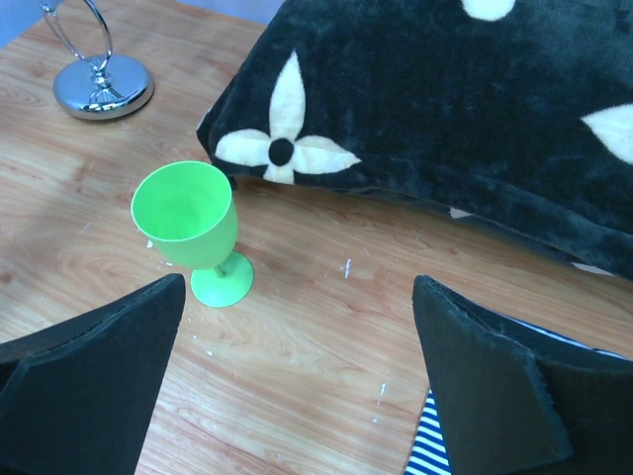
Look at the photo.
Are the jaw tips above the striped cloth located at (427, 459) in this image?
Yes

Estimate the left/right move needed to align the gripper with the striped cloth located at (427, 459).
Right 11.6 cm

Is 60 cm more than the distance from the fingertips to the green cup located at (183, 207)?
Yes

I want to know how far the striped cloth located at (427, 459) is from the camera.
36.6 cm

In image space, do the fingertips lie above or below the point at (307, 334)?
Above

